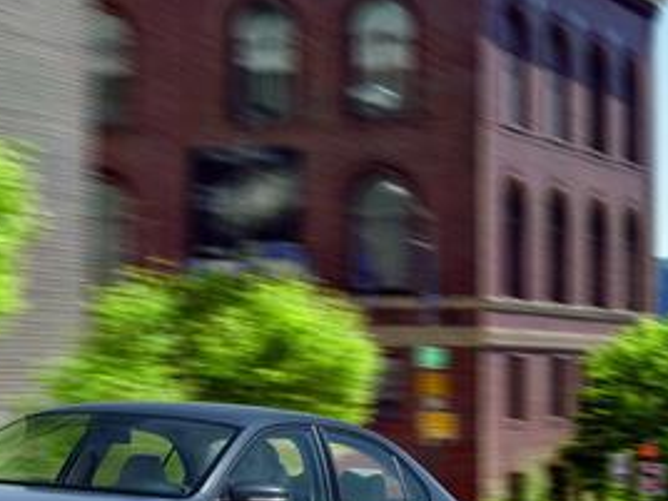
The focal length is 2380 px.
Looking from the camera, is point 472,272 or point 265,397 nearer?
point 265,397

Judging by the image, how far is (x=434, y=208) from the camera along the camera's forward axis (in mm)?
57324

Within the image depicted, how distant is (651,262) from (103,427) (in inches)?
2339

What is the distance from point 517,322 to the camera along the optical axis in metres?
59.1

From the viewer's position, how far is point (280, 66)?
58981mm

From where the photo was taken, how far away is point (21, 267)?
101ft

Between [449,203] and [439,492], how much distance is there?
4391 centimetres

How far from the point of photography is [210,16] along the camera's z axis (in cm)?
5948

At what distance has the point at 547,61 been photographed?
61650 mm

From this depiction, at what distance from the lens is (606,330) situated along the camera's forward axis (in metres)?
65.6

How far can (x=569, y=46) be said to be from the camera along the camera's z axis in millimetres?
63038

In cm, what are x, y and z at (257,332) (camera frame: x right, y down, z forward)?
(-107, 116, 3357)

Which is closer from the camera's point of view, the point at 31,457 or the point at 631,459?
the point at 31,457

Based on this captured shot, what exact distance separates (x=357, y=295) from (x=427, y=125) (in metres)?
4.47

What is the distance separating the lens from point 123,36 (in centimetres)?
6060

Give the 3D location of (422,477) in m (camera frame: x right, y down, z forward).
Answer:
(0.49, 1.27, 13.31)

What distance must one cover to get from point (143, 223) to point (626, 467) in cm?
1401

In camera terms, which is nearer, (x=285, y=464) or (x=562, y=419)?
(x=285, y=464)

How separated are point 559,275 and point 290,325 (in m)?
29.8

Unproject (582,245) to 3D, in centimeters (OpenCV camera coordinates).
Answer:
(663, -13, 6380)

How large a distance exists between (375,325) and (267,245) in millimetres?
3283

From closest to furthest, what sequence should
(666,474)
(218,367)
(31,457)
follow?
(31,457), (218,367), (666,474)

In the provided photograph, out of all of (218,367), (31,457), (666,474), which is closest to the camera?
(31,457)
